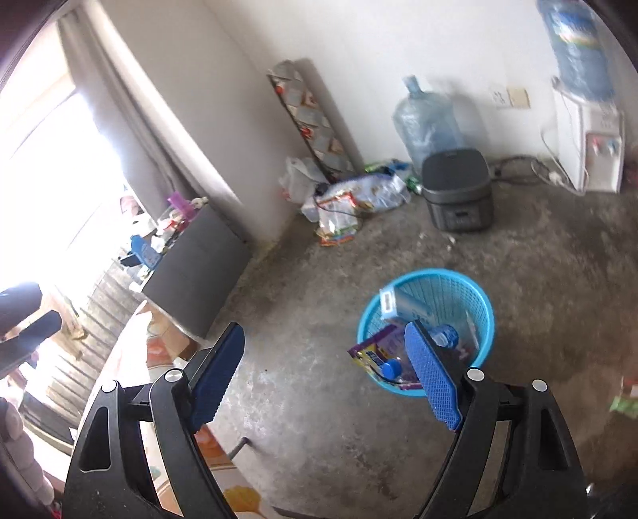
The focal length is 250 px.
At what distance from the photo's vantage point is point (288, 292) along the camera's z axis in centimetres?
100.0

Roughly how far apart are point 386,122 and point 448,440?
4.270 feet

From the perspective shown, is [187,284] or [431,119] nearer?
[431,119]

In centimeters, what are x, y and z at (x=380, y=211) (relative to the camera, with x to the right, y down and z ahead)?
(24.0, -22.4, 104.5)

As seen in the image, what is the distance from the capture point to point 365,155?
1.313m

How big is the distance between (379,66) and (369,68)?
0.052m

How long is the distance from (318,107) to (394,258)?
0.894 m

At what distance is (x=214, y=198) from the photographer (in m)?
1.289

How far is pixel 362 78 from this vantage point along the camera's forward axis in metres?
0.921

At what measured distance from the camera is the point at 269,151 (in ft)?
4.094

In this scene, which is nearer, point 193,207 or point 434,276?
point 434,276

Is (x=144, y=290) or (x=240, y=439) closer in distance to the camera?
(x=240, y=439)

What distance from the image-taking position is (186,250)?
1.037 metres

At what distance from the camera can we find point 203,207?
1127 millimetres

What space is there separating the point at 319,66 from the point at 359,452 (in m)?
1.542

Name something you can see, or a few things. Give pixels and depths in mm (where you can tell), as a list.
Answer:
- dark table [199, 272]: 1090 mm
- white water dispenser [590, 147]
- curtain [119, 91]
- dark rice cooker [457, 191]: 608 mm
- empty water jug [429, 119]
- blue cap [391, 370]: 372 mm

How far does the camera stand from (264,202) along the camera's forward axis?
1.270m

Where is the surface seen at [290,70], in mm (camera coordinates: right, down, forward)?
(-175, -956, 931)
